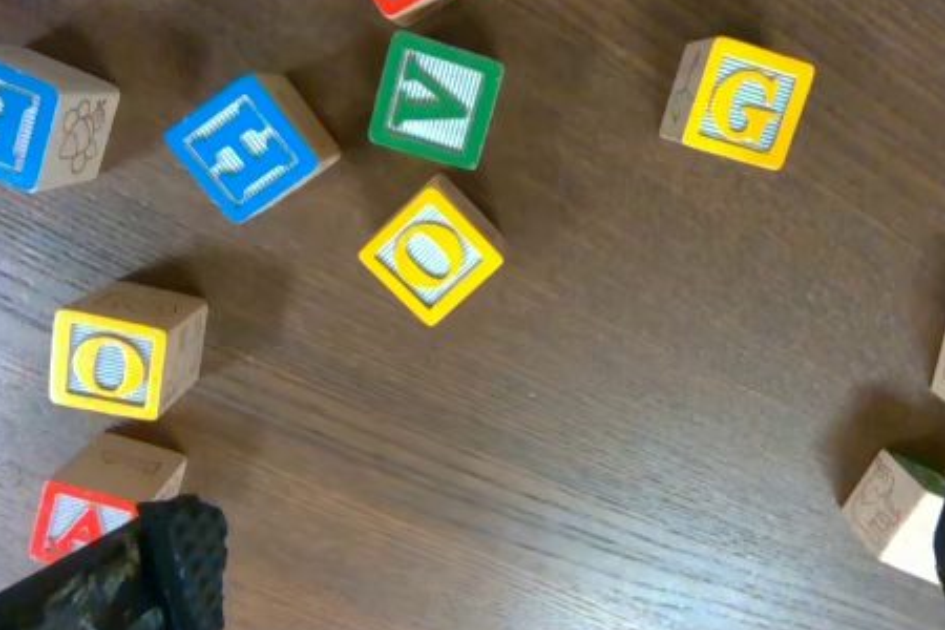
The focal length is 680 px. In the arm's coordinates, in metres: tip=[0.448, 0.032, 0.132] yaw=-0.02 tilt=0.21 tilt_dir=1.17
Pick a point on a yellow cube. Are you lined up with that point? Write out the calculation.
Yellow cube: at (435, 253)
Spot straight below the gripper: (523, 283)
Offset right in the image ≈ -0.025 m
Offset up in the image ≈ 0.017 m
Image right, in the arm's axes = (cos(yaw), sin(yaw)) = (cos(-0.02), sin(-0.02)) = (1.000, -0.020)
Image up, in the arm's axes = (-sin(yaw), cos(yaw)) = (0.020, 1.000)
Move = offset right × image right + offset up × image up = -0.025 × (1.000, -0.020) + 0.017 × (0.020, 1.000) = (-0.025, 0.018) m
Target = tip + move = (0.448, 0.032) + (-0.025, 0.018) = (0.423, 0.050) m
Length of the move = √((-0.025)² + 0.018²) = 0.031 m
Lined up (within 0.02 m)? 0.031 ≥ 0.02, so no
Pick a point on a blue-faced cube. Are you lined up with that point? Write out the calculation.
Blue-faced cube: at (253, 143)
Spot straight below the gripper: (523, 283)
Offset right in the image ≈ -0.073 m
Offset up in the image ≈ 0.048 m
Image right, in the arm's axes = (cos(yaw), sin(yaw)) = (cos(-0.02), sin(-0.02)) = (1.000, -0.020)
Image up, in the arm's axes = (-sin(yaw), cos(yaw)) = (0.020, 1.000)
Move = offset right × image right + offset up × image up = -0.073 × (1.000, -0.020) + 0.048 × (0.020, 1.000) = (-0.072, 0.049) m
Target = tip + move = (0.448, 0.032) + (-0.072, 0.049) = (0.376, 0.081) m
Length of the move = √((-0.072)² + 0.049²) = 0.087 m
Lined up (within 0.02 m)? 0.087 ≥ 0.02, so no
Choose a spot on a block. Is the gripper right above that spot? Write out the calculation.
Block: at (15, 110)
Spot straight below the gripper: (523, 283)
Offset right in the image ≈ -0.131 m
Offset up in the image ≈ 0.055 m
Image right, in the arm's axes = (cos(yaw), sin(yaw)) = (cos(-0.02), sin(-0.02)) = (1.000, -0.020)
Image up, in the arm's axes = (-sin(yaw), cos(yaw)) = (0.020, 1.000)
Move = offset right × image right + offset up × image up = -0.131 × (1.000, -0.020) + 0.055 × (0.020, 1.000) = (-0.130, 0.058) m
Target = tip + move = (0.448, 0.032) + (-0.130, 0.058) = (0.318, 0.090) m
Length of the move = √((-0.130)² + 0.058²) = 0.142 m
Lined up (within 0.02 m)? 0.142 ≥ 0.02, so no
